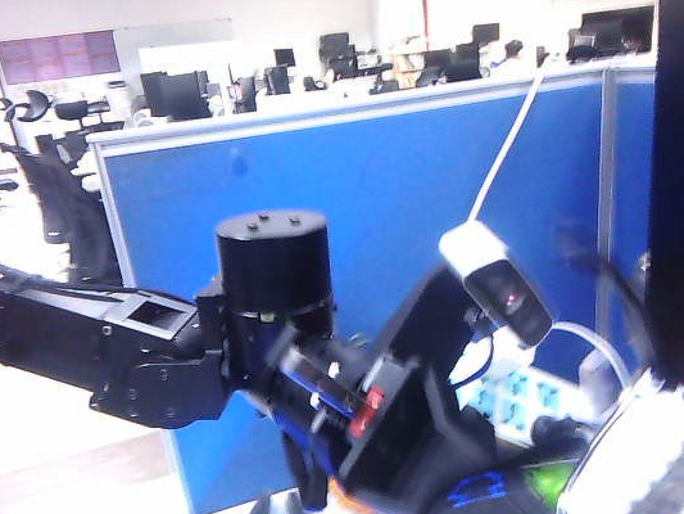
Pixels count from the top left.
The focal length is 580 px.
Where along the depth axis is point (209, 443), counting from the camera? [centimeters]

approx. 66.6 cm

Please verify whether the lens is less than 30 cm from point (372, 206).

no

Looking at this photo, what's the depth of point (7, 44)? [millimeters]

approx. 5614 mm

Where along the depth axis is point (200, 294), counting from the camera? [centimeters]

approx. 31.4 cm

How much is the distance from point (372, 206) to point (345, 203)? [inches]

approx. 1.3 in

